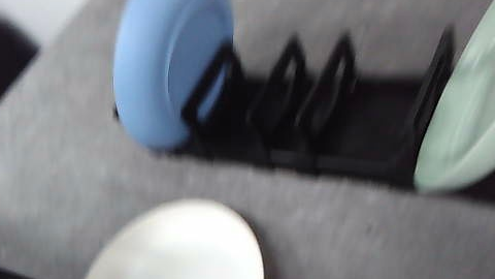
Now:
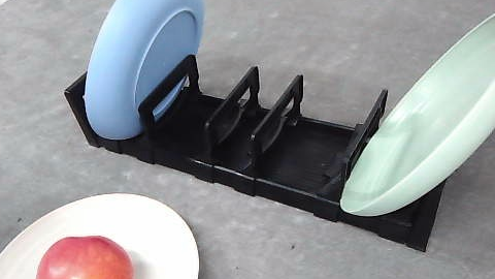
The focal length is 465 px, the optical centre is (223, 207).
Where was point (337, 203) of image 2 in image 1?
[412, 171]
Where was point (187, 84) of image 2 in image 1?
[229, 70]
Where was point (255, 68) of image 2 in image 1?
[293, 39]
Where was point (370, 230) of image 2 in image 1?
[460, 196]
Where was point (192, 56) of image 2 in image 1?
[226, 41]
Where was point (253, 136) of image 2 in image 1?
[298, 120]
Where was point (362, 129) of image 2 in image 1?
[426, 81]
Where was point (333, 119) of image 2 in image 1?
[401, 66]
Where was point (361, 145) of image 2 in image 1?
[430, 98]
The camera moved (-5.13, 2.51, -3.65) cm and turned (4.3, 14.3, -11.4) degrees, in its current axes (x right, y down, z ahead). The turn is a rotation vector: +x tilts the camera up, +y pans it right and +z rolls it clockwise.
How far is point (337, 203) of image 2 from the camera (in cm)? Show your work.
In image 1: (412, 171)
Lens distortion: small
Corrected for the turn = (412, 171) rotated by (-4.3, -14.3, 11.4) degrees = (287, 232)
Shift in x = 287 - 337 = -50 px
Pixels from centre = 287 - 223 = 64 px
Depth = (focal length * move right - pixels from centre * move ahead) / shift = (465 * (-5.13) - 64 * (-3.65)) / (-50) = (-2385.45 - (-233.6)) / (-50) = -2151.85 / (-50) = 43.0 cm
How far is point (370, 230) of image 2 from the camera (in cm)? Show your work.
In image 1: (460, 196)
Lens distortion: small
Corrected for the turn = (460, 196) rotated by (-4.3, -14.3, 11.4) degrees = (324, 263)
Shift in x = 324 - 370 = -46 px
Pixels from centre = 324 - 223 = 101 px
Depth = (focal length * move right - pixels from centre * move ahead) / shift = (465 * (-5.13) - 101 * (-3.65)) / (-46) = (-2385.45 - (-368.65)) / (-46) = -2016.8 / (-46) = 43.8 cm
